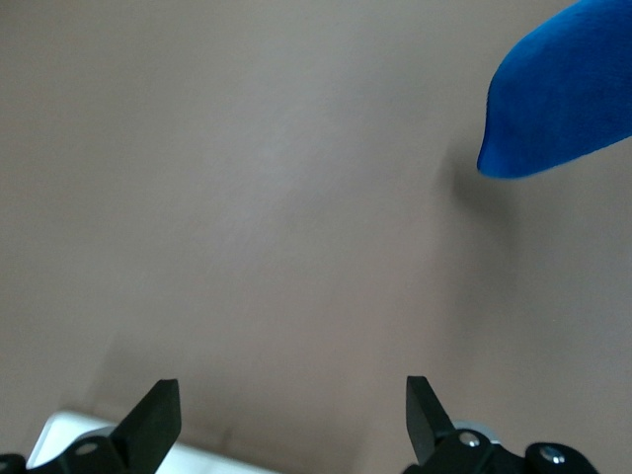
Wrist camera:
[request] Give me the range from the camera to pixel (347,271). No need to be exact. Spell it out.
[reply] Thirty-nine centimetres.
[request] What's the camera depth reading for pixel (377,439)? No need to be exact. Spell it out.
[reply] Thirty-seven centimetres.
[request] How far is pixel (224,337) from where the picture was taken? No need to be exact. Spell it out.
[reply] Thirty-six centimetres.
[request] please estimate depth for pixel (284,424)
No need to be exact. Spell it out.
[reply] Thirty-six centimetres.
[request] i need the depth for pixel (176,327)
No need to be exact. Spell it out.
[reply] Thirty-five centimetres.
